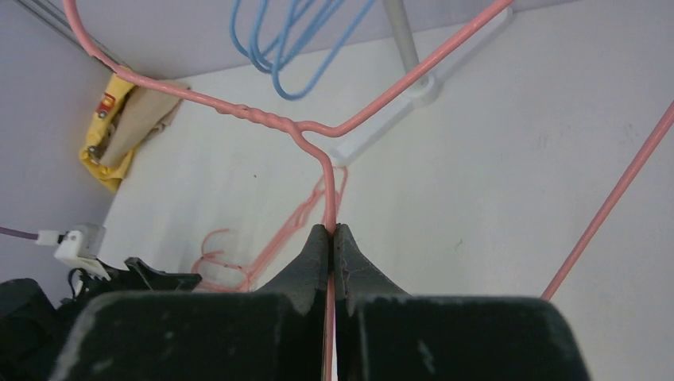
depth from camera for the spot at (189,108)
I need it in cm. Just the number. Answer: 79.7
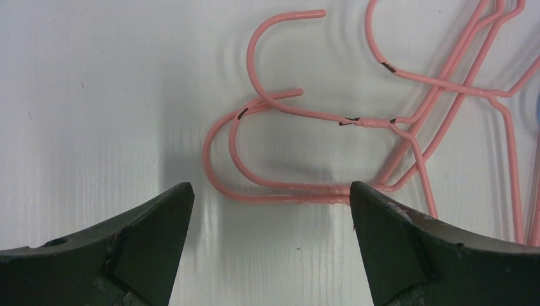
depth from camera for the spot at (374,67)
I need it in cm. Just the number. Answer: 17.2
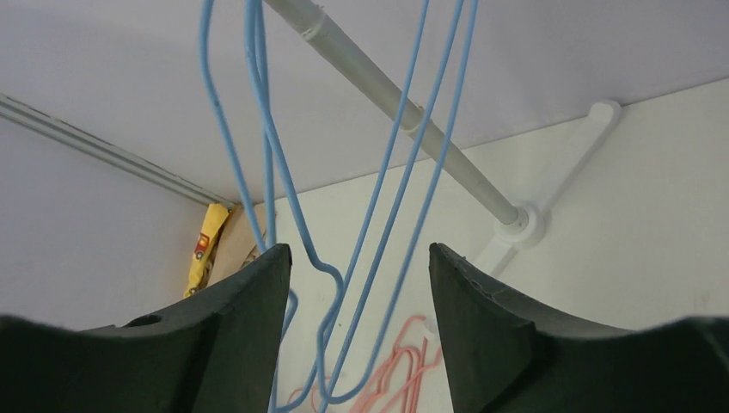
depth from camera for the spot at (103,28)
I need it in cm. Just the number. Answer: 48.9
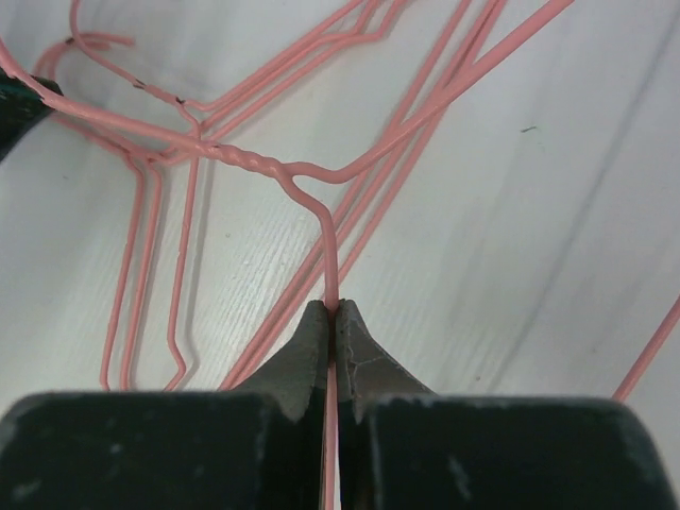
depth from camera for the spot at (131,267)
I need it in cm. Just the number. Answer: 28.3
